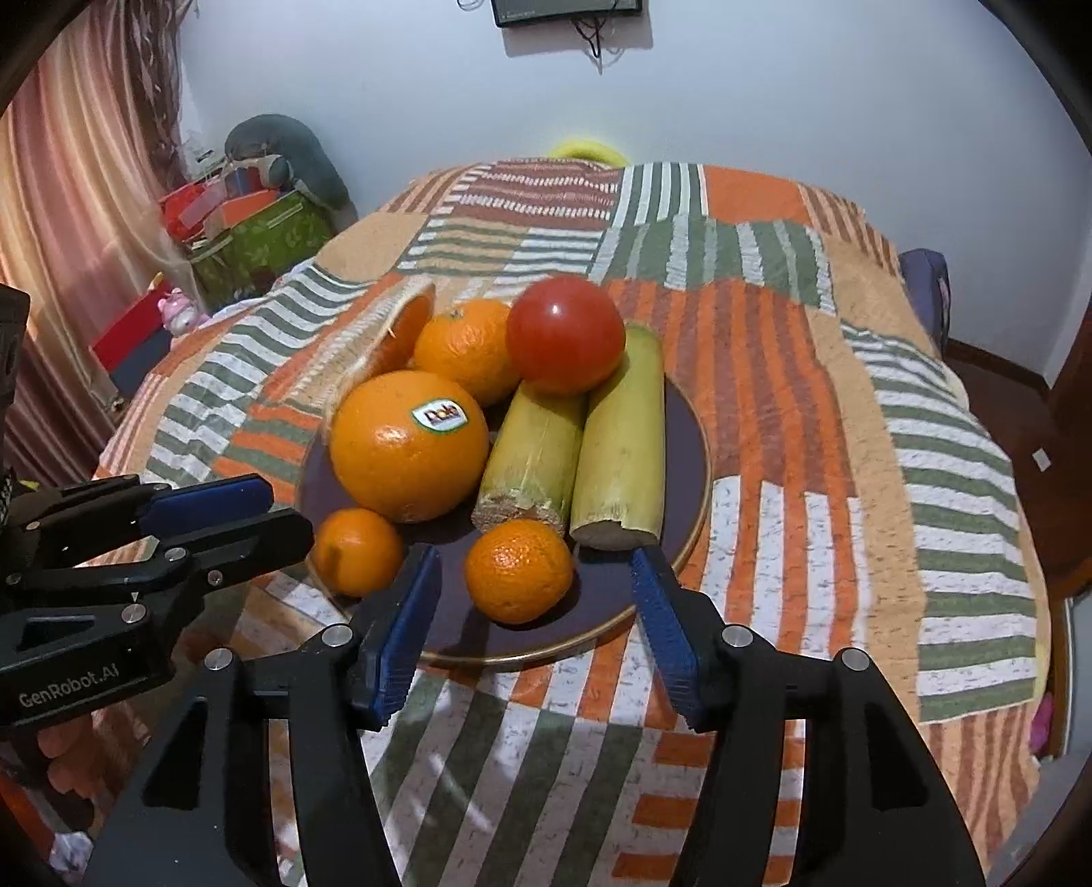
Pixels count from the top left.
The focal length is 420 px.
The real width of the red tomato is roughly 47 millimetres.
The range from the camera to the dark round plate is 143 millimetres.
